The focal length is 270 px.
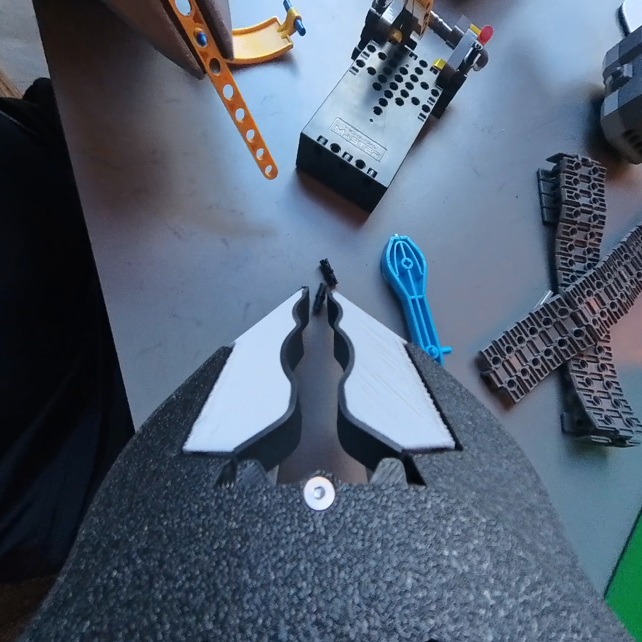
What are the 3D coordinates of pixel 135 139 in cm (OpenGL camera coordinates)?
(-10.5, 10.2, -15.2)

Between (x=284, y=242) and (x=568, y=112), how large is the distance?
0.938 ft

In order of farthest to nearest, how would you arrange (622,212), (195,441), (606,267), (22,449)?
(622,212) → (606,267) → (22,449) → (195,441)

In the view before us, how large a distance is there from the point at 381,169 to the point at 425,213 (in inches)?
1.98

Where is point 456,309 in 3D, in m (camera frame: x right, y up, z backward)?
(0.087, 0.007, -0.174)

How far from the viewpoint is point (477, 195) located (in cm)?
19.7

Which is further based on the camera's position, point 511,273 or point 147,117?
point 511,273

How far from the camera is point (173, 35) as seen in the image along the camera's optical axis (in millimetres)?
91

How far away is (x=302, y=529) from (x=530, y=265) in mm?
226

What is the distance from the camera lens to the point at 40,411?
0.523 ft

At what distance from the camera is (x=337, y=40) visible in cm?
19.8

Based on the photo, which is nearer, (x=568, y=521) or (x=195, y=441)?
(x=195, y=441)

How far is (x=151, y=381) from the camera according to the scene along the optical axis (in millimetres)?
130

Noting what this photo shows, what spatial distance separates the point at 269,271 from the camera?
0.503ft

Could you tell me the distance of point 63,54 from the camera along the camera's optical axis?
0.500 feet

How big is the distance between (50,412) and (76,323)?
0.181 ft

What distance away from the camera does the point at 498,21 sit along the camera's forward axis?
242 mm
